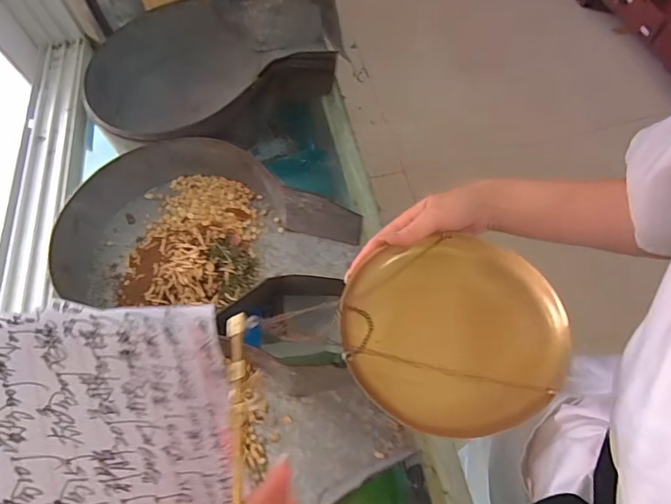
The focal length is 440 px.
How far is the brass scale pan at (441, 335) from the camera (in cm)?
36.7
